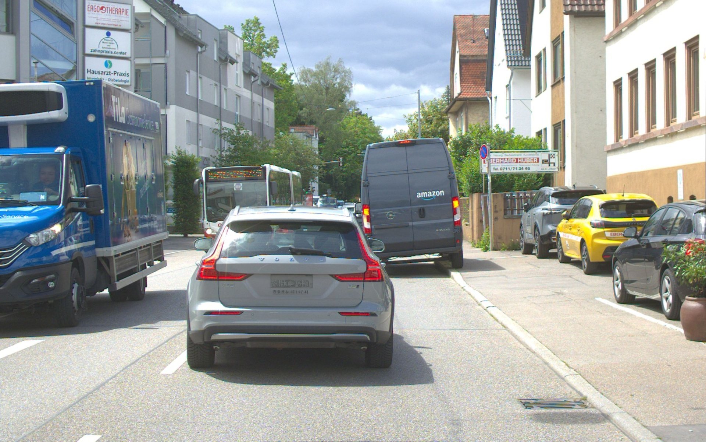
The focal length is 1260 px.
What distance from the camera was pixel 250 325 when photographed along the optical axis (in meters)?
10.3

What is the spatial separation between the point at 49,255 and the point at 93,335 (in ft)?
3.97

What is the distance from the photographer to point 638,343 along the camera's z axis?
13.3 metres

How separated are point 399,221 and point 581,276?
13.1 feet

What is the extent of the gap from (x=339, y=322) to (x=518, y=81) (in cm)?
4745

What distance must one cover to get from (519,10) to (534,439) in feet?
165

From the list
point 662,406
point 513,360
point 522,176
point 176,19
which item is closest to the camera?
point 662,406

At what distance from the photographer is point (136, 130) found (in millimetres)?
18433

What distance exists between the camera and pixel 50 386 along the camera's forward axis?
1054 centimetres

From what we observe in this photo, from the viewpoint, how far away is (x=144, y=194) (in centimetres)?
1890

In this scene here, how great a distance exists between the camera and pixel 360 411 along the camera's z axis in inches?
367

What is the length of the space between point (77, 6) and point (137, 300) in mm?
34833

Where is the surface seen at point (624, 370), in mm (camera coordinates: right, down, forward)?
(2454, 1369, 11285)

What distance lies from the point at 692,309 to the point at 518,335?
2567 mm

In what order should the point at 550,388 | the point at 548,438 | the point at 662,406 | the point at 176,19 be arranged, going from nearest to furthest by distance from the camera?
the point at 548,438 < the point at 662,406 < the point at 550,388 < the point at 176,19

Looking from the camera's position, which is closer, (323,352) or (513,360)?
(323,352)

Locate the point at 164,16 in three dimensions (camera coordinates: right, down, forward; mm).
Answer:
(-10514, -11245, 71222)

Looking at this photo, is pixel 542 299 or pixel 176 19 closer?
pixel 542 299

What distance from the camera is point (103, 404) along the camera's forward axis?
9552 millimetres

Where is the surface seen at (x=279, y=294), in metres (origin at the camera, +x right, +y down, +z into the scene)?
(-0.59, 0.63, 10.38)

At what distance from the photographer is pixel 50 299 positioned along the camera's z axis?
48.9 feet

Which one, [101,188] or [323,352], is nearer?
[323,352]

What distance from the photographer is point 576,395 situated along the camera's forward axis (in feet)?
33.4
